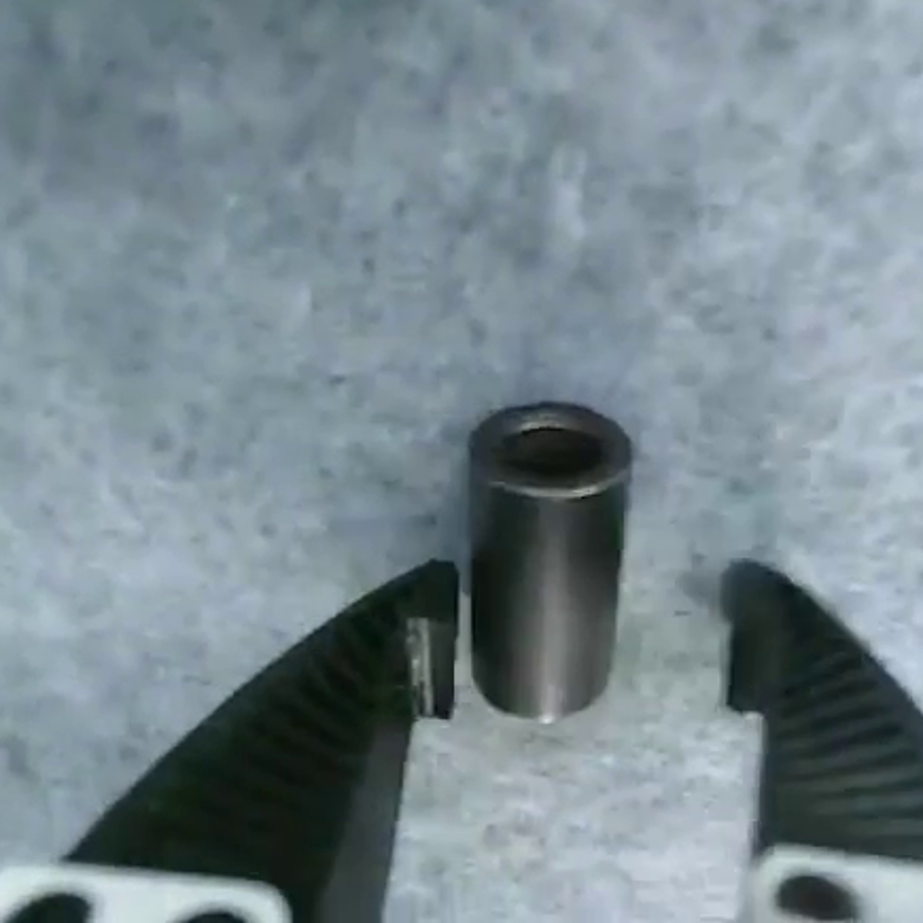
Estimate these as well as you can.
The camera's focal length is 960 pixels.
From one end to the other, the dark sleeve is roughly 3.9 cm.
For the dark sleeve, the width is 1.7 cm.
The image puts the dark sleeve at a depth of 10.5 cm.
